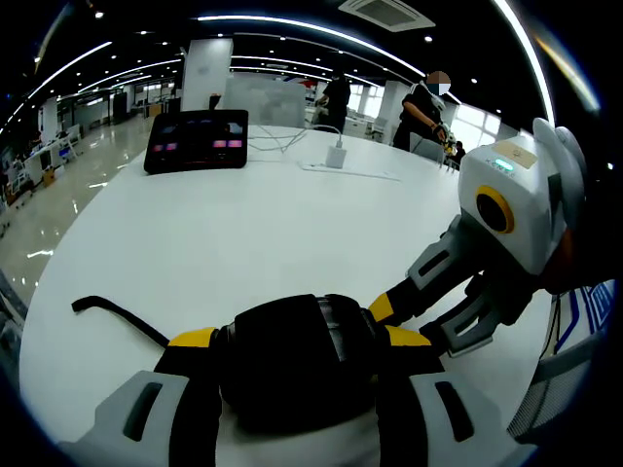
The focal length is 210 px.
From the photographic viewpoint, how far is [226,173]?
0.38 m

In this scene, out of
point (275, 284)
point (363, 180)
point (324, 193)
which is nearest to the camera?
point (275, 284)

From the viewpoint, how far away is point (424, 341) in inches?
3.04

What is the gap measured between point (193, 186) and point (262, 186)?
12.7 centimetres

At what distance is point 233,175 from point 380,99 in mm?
6890

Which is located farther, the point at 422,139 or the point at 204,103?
the point at 204,103

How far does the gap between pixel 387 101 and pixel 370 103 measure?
588 millimetres

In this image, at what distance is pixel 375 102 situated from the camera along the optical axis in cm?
524.7

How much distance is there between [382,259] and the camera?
0.841ft

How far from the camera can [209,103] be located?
3.41m

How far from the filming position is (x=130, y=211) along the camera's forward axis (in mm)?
235

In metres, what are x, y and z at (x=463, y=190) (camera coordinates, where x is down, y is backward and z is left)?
(-0.026, -0.087, -0.088)

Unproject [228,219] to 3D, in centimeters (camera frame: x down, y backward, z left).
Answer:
(-2.3, -26.3, 10.4)

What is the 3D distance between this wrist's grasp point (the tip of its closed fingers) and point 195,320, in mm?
101

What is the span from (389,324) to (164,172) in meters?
0.47

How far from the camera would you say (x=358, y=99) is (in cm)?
539.3

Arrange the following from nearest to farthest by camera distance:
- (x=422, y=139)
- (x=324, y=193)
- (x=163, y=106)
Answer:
(x=324, y=193), (x=422, y=139), (x=163, y=106)

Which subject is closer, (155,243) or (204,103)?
(155,243)

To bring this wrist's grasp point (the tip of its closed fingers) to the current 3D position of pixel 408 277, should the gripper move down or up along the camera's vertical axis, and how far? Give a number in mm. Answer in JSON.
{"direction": "up", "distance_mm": 28}

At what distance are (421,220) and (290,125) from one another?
2.919 ft

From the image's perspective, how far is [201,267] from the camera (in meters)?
0.19

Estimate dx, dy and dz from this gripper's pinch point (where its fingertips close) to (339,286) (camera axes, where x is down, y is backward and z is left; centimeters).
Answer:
(-0.6, -9.5, -3.2)

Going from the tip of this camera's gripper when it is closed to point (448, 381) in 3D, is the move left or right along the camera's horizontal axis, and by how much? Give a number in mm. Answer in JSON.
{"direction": "right", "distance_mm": 48}

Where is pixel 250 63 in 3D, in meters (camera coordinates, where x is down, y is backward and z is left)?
(-5.479, -4.629, 1.731)

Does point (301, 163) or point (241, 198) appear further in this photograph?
point (301, 163)

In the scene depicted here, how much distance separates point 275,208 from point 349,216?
11.8 centimetres

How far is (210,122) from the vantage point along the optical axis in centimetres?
37.1
